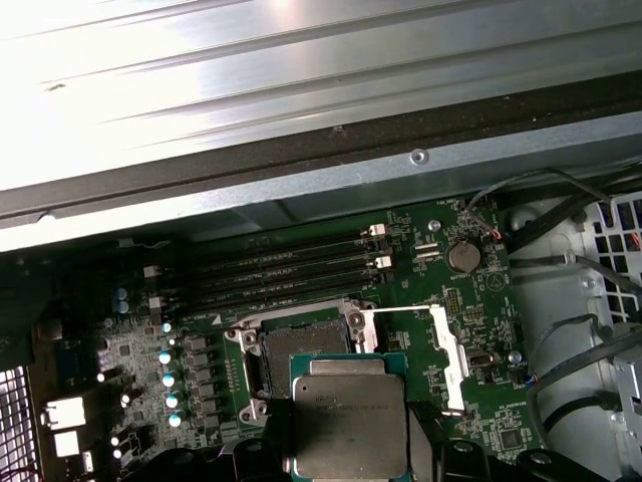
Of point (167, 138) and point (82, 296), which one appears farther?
point (167, 138)

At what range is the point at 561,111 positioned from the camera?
117 mm

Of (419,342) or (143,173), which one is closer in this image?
(143,173)

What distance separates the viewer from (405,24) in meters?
0.297

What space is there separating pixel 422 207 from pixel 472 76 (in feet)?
0.376

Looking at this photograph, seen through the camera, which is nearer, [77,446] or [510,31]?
[77,446]

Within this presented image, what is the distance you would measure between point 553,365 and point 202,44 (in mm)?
345

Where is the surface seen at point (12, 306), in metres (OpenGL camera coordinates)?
(-0.159, -0.031, -0.202)

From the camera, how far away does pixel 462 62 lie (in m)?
0.296

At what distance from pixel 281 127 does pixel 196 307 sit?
5.71 inches

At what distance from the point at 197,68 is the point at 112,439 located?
0.876 feet

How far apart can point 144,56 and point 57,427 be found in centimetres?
26.4

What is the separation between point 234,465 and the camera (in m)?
0.098

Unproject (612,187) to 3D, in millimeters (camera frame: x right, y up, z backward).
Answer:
(184, 37, -248)

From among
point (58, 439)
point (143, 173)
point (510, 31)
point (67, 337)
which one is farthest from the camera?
point (510, 31)

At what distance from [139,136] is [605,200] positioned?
1.071ft

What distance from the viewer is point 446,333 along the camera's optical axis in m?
0.213

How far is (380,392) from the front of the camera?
5.68 inches

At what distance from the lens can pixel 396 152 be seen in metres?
0.119

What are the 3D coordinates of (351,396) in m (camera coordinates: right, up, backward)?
(0.011, -0.055, -0.145)

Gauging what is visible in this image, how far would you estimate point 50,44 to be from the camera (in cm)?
30.4

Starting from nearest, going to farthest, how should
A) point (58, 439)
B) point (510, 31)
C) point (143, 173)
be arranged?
point (143, 173) → point (58, 439) → point (510, 31)

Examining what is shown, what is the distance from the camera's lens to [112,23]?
0.997 ft
